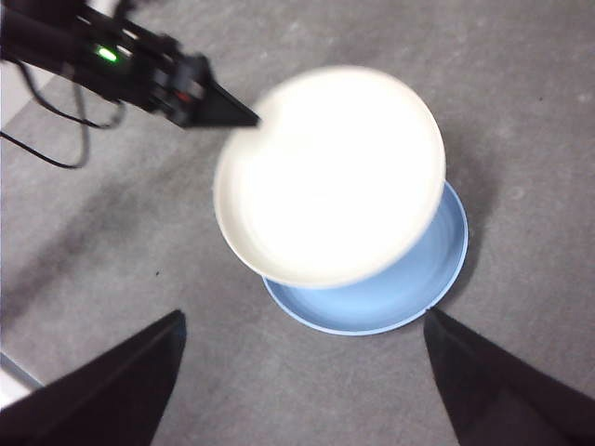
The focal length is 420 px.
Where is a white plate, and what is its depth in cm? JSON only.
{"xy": [330, 177], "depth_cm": 36.8}
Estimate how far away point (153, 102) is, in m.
0.340
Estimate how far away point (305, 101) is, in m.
0.377
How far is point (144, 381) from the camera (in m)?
0.096
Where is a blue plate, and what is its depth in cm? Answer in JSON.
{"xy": [409, 289], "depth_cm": 37.6}
